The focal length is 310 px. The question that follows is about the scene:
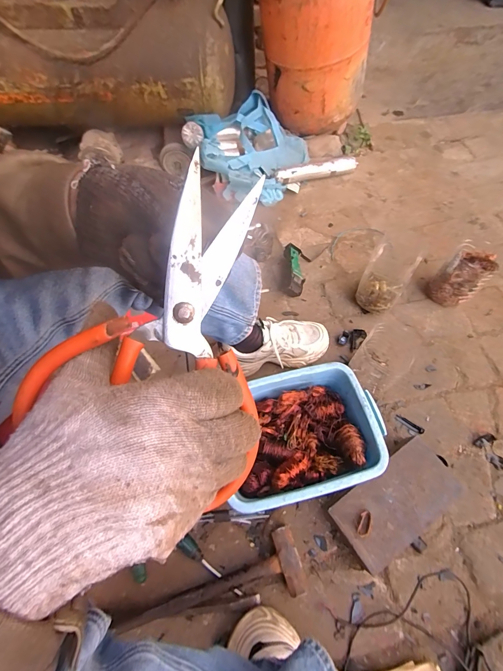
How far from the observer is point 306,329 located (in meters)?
0.700

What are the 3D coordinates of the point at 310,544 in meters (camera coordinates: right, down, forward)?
(0.106, 0.373, 0.562)

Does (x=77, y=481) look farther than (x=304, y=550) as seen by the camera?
No

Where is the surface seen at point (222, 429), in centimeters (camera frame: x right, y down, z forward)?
(-1.5, 4.8, 16.1)

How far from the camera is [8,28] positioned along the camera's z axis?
0.789 meters

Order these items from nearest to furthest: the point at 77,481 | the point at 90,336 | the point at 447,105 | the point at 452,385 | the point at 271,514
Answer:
the point at 77,481 < the point at 90,336 < the point at 271,514 < the point at 452,385 < the point at 447,105

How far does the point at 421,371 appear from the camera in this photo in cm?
69.7

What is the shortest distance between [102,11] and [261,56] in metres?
0.721

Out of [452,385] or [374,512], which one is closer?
[374,512]

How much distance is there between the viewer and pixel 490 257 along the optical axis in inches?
26.81

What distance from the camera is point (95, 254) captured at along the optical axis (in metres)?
0.227

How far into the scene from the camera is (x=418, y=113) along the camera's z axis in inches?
45.49

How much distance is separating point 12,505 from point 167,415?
69 millimetres

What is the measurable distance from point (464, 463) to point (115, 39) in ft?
4.218

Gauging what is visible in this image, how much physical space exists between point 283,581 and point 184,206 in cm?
61.2

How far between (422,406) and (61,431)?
0.693 meters

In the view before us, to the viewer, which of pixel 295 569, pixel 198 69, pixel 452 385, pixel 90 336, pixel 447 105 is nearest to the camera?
pixel 90 336

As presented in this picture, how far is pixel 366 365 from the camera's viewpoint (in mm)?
674

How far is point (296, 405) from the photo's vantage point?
568mm

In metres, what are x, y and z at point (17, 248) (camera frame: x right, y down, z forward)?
(-0.196, -0.073, 0.264)

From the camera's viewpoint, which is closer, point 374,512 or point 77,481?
point 77,481

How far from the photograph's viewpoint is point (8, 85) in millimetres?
859

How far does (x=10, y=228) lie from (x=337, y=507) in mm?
585
